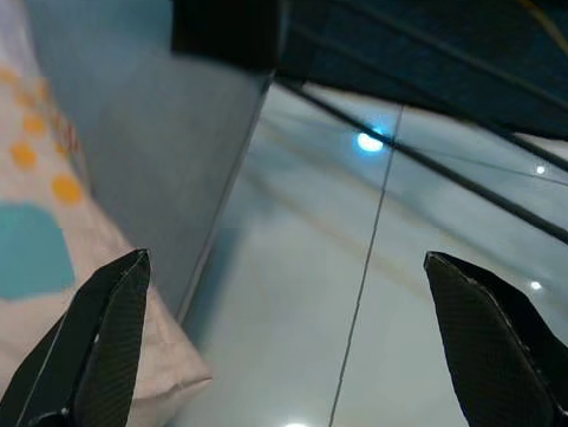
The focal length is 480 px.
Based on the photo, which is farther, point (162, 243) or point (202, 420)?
point (202, 420)

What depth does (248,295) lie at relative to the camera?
0.76 metres

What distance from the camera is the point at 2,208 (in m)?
0.20

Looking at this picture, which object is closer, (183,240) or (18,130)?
(18,130)

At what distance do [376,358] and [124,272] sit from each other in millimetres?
685

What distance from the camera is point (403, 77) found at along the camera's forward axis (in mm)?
996

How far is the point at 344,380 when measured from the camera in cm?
70.4

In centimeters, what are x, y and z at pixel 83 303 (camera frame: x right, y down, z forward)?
(-3.7, 1.6, 8.5)

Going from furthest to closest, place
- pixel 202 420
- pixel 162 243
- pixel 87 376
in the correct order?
pixel 202 420, pixel 162 243, pixel 87 376

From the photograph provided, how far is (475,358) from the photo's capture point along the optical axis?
0.10 m

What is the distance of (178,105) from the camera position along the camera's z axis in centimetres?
41.6

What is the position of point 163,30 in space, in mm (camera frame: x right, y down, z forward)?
(-119, -180, 460)

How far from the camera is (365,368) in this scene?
71.8cm

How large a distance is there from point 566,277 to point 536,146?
26.3 cm

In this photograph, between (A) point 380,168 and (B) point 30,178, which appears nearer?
(B) point 30,178

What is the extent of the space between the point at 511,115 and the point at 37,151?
945mm

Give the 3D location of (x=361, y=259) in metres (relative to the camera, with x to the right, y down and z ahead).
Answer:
(0.128, 0.077, 0.817)

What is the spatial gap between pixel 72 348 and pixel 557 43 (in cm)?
132.1

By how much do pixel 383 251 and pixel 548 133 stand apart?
426mm

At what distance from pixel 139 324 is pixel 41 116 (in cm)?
19.1

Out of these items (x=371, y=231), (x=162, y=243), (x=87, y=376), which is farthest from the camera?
(x=371, y=231)

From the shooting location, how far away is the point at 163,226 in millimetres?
342

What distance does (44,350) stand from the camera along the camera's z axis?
2.96 inches
